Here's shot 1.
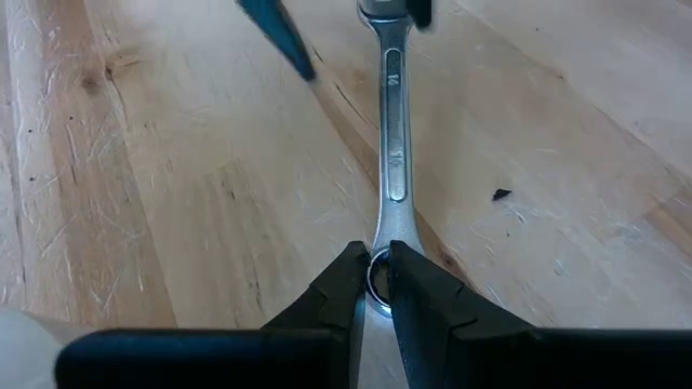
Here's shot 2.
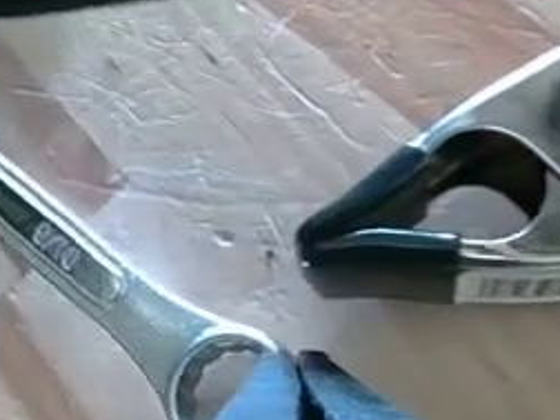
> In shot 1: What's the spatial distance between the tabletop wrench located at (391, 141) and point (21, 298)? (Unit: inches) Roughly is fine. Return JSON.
{"result_in": 5}
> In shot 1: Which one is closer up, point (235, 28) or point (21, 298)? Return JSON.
{"result": "point (21, 298)"}
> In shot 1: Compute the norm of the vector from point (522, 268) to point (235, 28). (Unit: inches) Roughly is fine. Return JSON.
{"result_in": 6}
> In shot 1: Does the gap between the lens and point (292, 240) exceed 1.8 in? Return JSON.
{"result": true}
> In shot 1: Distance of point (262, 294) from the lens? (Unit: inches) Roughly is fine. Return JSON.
{"result_in": 4}
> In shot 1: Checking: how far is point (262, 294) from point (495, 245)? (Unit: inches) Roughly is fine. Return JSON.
{"result_in": 3}
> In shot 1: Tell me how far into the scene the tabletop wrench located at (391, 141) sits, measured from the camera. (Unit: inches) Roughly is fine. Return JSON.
{"result_in": 5}
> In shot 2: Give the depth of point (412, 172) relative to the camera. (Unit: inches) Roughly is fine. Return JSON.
{"result_in": 4}
